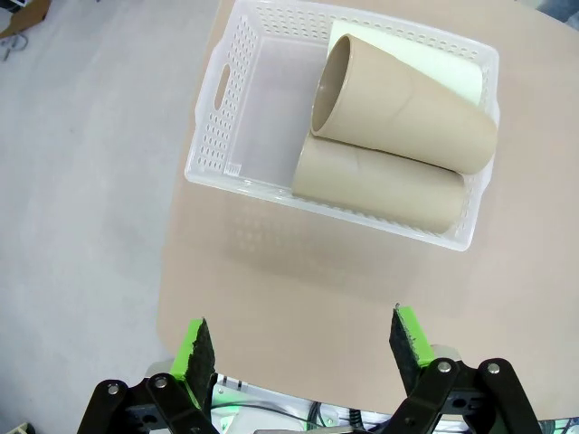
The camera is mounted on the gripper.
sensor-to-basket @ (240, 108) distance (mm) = 411
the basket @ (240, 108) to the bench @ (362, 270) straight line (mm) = 260
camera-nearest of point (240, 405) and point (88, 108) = point (240, 405)
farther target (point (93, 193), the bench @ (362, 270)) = point (93, 193)
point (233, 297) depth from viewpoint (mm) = 418
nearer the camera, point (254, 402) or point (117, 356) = point (254, 402)
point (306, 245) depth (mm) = 404
